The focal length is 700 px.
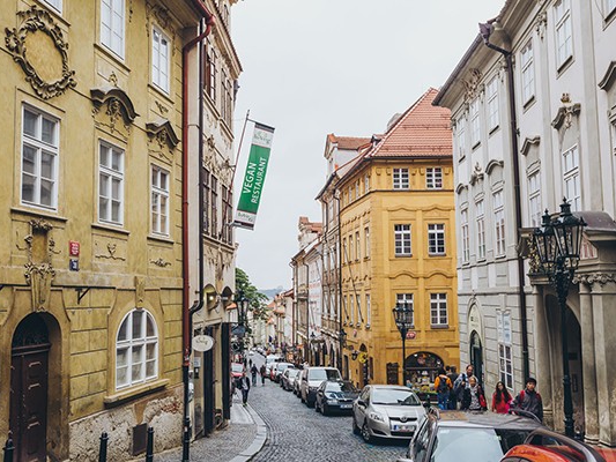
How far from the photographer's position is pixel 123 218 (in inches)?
536

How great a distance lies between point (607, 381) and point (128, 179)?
10054 millimetres

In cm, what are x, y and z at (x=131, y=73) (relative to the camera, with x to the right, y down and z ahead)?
(-359, -320, 1407)

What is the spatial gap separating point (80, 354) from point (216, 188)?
9907mm

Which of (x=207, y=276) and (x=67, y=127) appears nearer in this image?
(x=67, y=127)

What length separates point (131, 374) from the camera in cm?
1386

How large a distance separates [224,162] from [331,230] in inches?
1300

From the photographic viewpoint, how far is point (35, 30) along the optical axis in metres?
10.5

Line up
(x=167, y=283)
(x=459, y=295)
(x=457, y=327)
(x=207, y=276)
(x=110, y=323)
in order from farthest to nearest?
1. (x=457, y=327)
2. (x=459, y=295)
3. (x=207, y=276)
4. (x=167, y=283)
5. (x=110, y=323)

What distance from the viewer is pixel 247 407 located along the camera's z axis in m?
30.6

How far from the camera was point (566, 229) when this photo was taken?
1105cm

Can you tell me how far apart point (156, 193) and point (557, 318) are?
1025 centimetres

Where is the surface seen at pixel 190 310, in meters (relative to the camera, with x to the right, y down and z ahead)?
(-2.87, 1.93, 16.93)

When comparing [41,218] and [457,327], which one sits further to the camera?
[457,327]

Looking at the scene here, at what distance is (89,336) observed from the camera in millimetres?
12158

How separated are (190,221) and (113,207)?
394cm

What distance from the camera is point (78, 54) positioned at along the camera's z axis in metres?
11.9

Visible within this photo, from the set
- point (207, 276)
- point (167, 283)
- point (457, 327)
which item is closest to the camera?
point (167, 283)

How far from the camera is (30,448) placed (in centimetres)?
1060

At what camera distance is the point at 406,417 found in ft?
56.2

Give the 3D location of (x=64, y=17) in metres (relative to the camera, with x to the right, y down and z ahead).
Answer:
(-4.03, -3.53, 11.46)

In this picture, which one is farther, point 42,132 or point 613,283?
point 613,283

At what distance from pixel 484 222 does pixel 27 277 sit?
15.8 metres
